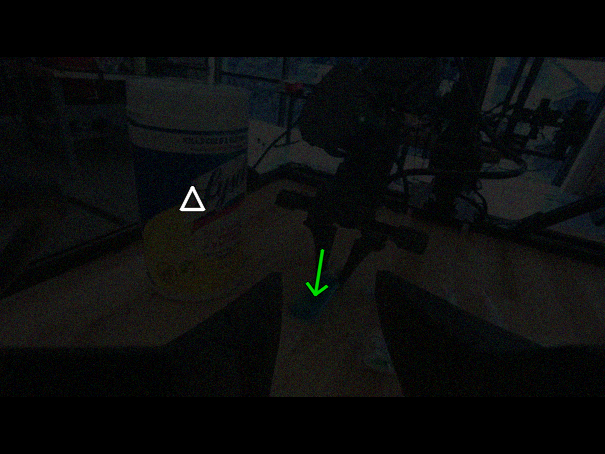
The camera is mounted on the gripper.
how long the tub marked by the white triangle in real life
About 211 millimeters.
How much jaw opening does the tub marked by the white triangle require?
About 100 millimeters.
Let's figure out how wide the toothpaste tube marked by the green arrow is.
About 27 millimeters.
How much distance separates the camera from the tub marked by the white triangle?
About 271 millimeters.
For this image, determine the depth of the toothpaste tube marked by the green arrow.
About 335 millimeters.
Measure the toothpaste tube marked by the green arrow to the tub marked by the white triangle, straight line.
About 161 millimeters.
